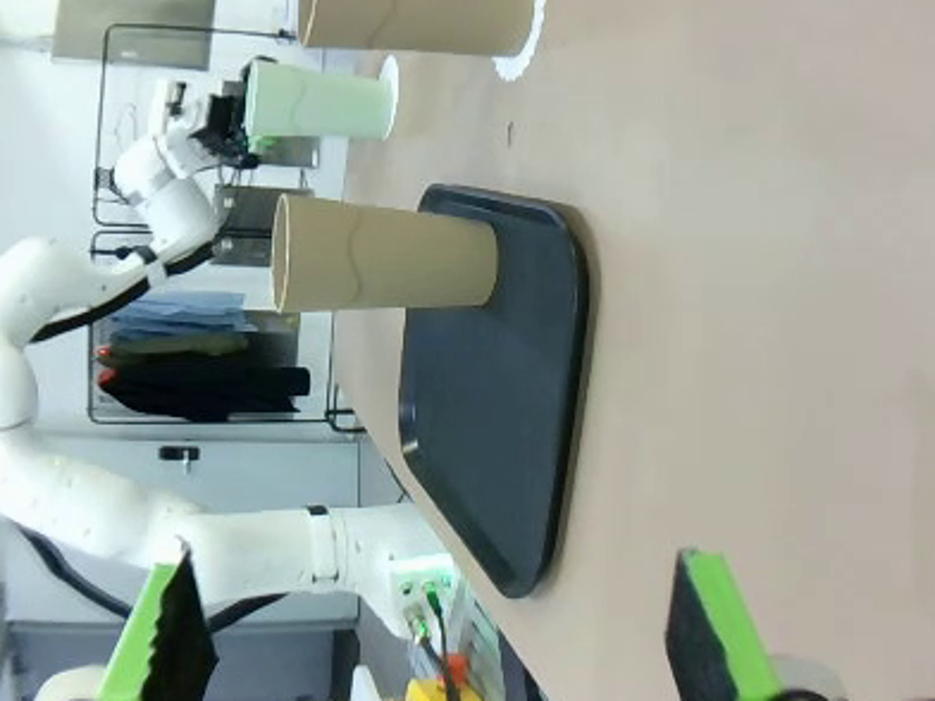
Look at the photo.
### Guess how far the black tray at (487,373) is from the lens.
63.8 cm

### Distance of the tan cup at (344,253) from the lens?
58.8 cm

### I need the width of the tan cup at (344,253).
6.9 cm

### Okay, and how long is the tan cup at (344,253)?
16.2 cm

